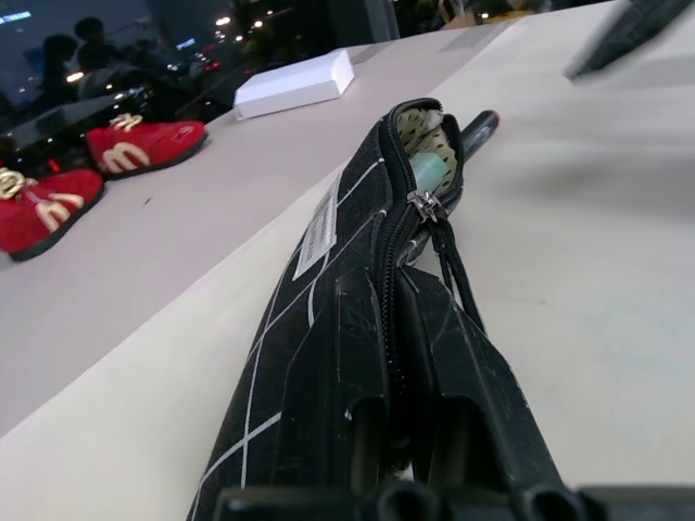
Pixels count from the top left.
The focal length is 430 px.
Which of the spot at (502, 40) and the spot at (439, 329) is at the front, depth-wise?
A. the spot at (502, 40) B. the spot at (439, 329)
=> B. the spot at (439, 329)
How far off is the spot at (439, 329) from the spot at (567, 204)?
A. 10.1 cm B. 4.8 cm C. 21.2 cm
=> C. 21.2 cm
In three-dimensional space, how far apart are the spot at (522, 333) and the spot at (452, 178)?
A. 7.5 cm B. 25.7 cm C. 11.3 cm D. 17.0 cm
=> A. 7.5 cm
Could you estimate how far the spot at (554, 197) is from the camera?
A. 5.5 cm B. 11.8 cm C. 25.4 cm
=> C. 25.4 cm
How far does the camera sit from the spot at (494, 391)?
A. 3.5 cm B. 6.2 cm
=> B. 6.2 cm
